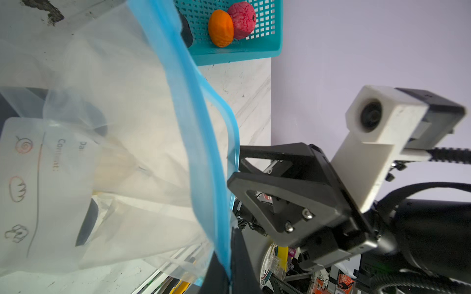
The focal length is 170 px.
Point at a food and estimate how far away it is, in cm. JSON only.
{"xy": [219, 25], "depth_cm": 34.2}
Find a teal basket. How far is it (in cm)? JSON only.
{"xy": [260, 45], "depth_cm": 45.3}
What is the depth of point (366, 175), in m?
0.12
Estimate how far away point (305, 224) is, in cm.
13.2
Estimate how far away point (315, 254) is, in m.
0.14
